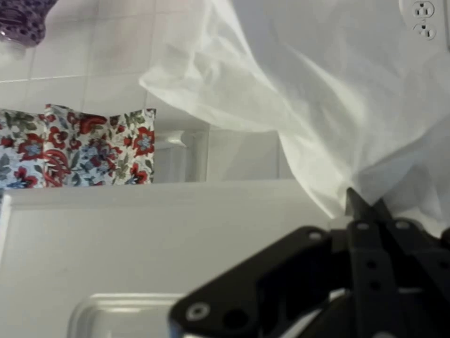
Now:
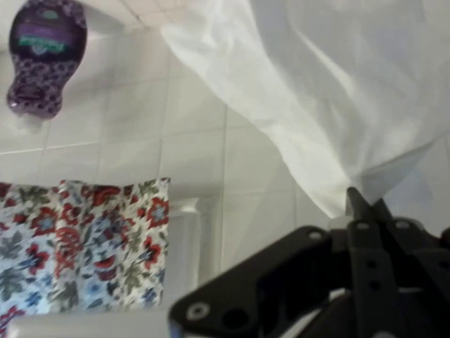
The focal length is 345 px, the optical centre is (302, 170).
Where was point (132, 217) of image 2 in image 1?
[119, 146]
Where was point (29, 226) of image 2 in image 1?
[17, 151]
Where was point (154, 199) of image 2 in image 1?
[140, 129]
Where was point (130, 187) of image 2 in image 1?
[116, 117]
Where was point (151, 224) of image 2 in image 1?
[137, 153]
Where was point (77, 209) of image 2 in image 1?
[64, 134]
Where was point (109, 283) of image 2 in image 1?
hidden
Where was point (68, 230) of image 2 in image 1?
[55, 153]
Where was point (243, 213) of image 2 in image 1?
[227, 148]
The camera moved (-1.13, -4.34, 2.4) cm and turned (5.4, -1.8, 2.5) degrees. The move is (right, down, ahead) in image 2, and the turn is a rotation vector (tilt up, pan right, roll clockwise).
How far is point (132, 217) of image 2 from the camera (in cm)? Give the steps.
Same point in image 1: (119, 146)
Lens distortion: small
Without the rotation = (119, 146) rotated by (-5.4, 1.8, -2.5) degrees = (133, 186)
Parallax in y = 186 - 217 = -31 px
Pixels from centre = 186 - 170 = 16 px
Depth = (focal length * move down - pixels from centre * move ahead) / parallax = (345 * (-4.34) - 16 * 2.4) / (-31) = (-1497.3 - 38.4) / (-31) = -1535.7 / (-31) = 49.5 cm
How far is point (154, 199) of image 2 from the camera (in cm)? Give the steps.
Same point in image 1: (140, 129)
Lens distortion: small
Without the rotation = (140, 129) rotated by (-5.4, 1.8, -2.5) degrees = (153, 169)
Parallax in y = 169 - 199 = -30 px
Pixels from centre = 169 - 170 = -1 px
Depth = (focal length * move down - pixels from centre * move ahead) / parallax = (345 * (-4.34) - (-1) * 2.4) / (-30) = (-1497.3 - (-2.4)) / (-30) = -1494.9 / (-30) = 49.8 cm
